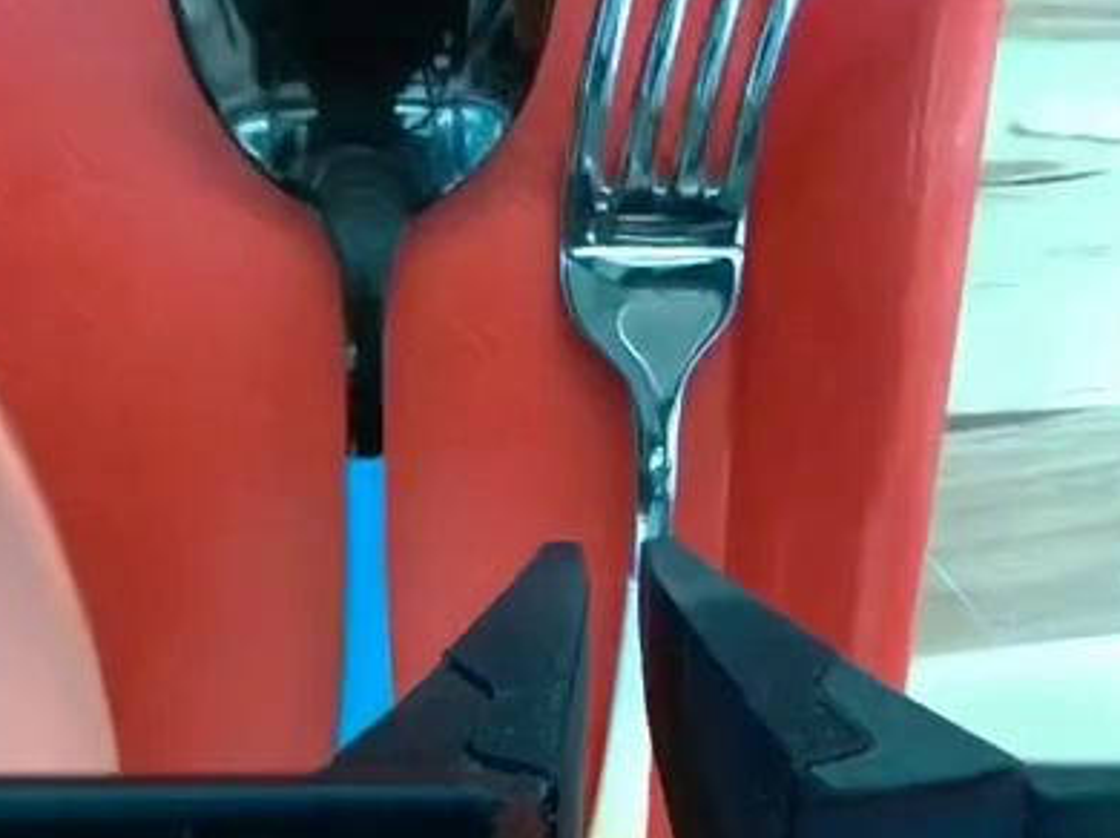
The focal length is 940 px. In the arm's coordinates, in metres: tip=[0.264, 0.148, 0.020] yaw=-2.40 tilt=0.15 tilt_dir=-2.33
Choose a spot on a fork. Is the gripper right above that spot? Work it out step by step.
Fork: pixel (659, 225)
Spot straight below the gripper: (574, 486)
Gap right in the picture ≈ 0.010 m
Gap up in the picture ≈ 0.037 m
Picture right, in the arm's axes = (cos(yaw), sin(yaw)) = (cos(-2.40), sin(-2.40)) = (-0.737, -0.675)
Picture up, in the arm's axes = (-sin(yaw), cos(yaw)) = (0.675, -0.737)
Move = gap right · picture right + gap up · picture up = 0.010 · (-0.737, -0.675) + 0.037 · (0.675, -0.737) = (0.018, -0.034) m
Target = tip + move = (0.264, 0.148) + (0.018, -0.034) = (0.282, 0.114) m
Distance to move = √(0.018² + (-0.034)²) = 0.038 m
Lined up (within 0.02 m)? 0.038 ≥ 0.02, so no
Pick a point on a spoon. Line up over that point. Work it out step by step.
Spoon: pixel (357, 4)
Spot straight below the gripper: (574, 486)
Gap right in the picture ≈ -0.027 m
Gap up in the picture ≈ 0.063 m
Picture right, in the arm's axes = (cos(yaw), sin(yaw)) = (cos(-2.40), sin(-2.40)) = (-0.737, -0.675)
Picture up, in the arm's axes = (-sin(yaw), cos(yaw)) = (0.675, -0.737)
Move = gap right · picture right + gap up · picture up = -0.027 · (-0.737, -0.675) + 0.063 · (0.675, -0.737) = (0.062, -0.028) m
Target = tip + move = (0.264, 0.148) + (0.062, -0.028) = (0.326, 0.120) m
Distance to move = √(0.062² + (-0.028)²) = 0.068 m
Lined up before moving (within 0.02 m)? 0.068 ≥ 0.02, so no
